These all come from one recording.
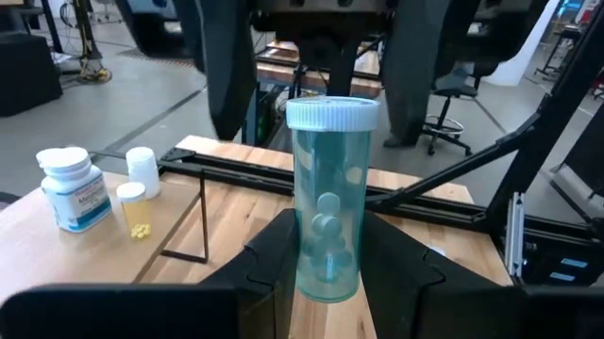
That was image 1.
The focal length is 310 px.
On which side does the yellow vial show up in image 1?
Left.
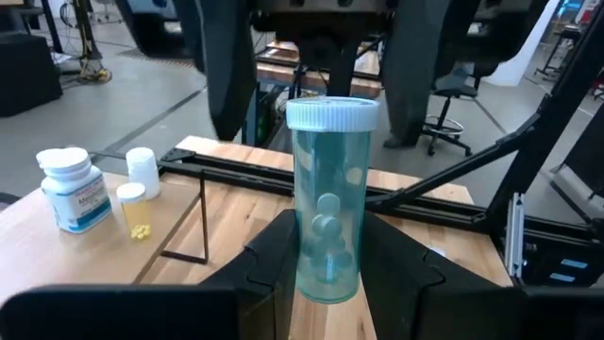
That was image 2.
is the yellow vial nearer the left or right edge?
Left.
